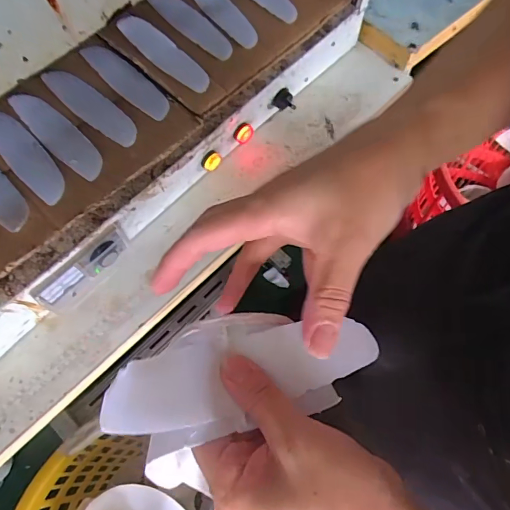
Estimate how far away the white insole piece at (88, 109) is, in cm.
54.1
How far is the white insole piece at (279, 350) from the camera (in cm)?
22.5
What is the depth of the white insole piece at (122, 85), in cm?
56.1
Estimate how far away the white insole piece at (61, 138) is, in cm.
52.1
